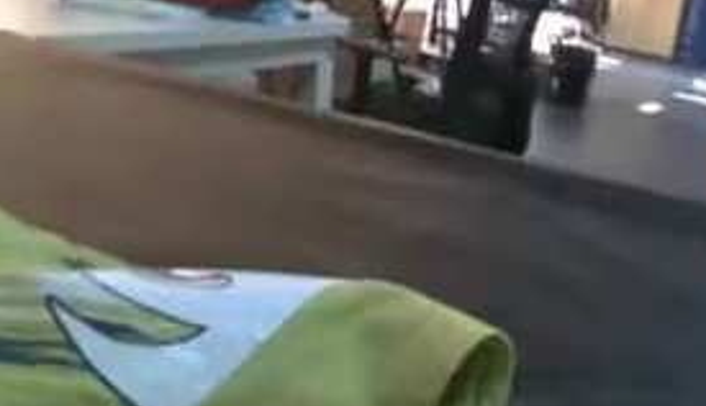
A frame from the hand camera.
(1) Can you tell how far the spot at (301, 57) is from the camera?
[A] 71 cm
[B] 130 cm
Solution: B
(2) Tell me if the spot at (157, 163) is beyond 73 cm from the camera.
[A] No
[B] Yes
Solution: A
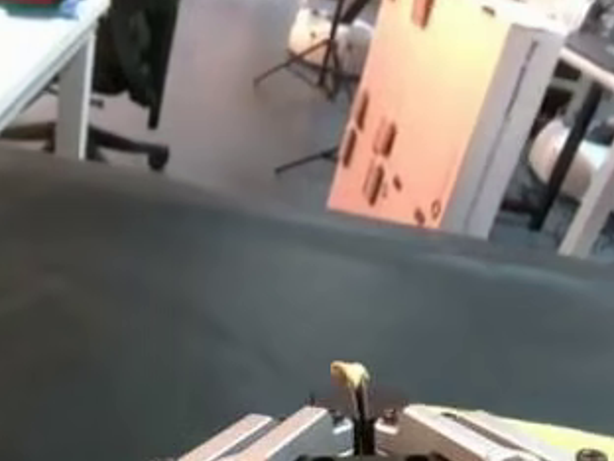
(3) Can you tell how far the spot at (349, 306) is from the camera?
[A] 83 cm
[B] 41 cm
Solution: B
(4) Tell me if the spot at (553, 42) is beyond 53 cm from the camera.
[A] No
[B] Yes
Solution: B
